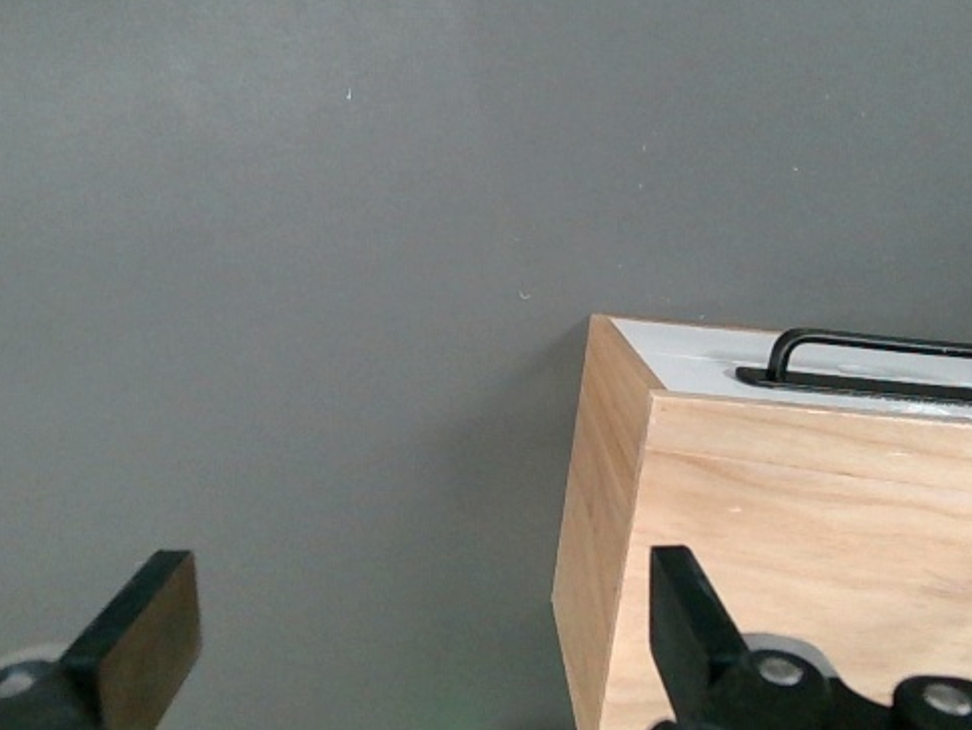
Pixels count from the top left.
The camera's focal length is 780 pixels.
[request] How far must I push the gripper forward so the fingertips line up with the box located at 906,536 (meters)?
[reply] 0.264 meters
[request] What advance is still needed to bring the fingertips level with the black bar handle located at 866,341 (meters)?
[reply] 0.298 meters
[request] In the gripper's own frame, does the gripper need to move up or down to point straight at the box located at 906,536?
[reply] down
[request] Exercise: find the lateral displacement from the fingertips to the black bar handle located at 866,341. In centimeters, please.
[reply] right: 24.3 centimeters
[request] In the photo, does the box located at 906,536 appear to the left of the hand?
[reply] no
